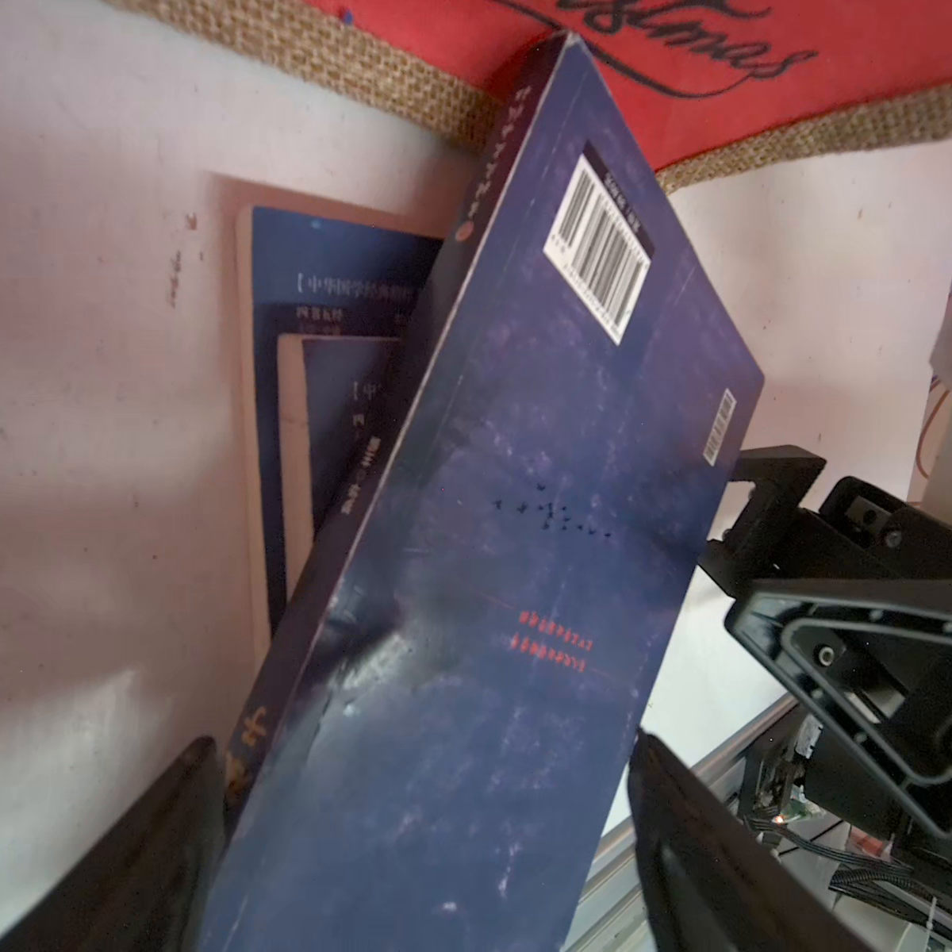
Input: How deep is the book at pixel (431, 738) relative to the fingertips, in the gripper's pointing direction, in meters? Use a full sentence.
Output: For the fingertips to be even with the book at pixel (431, 738), the arm must advance 0.020 m.
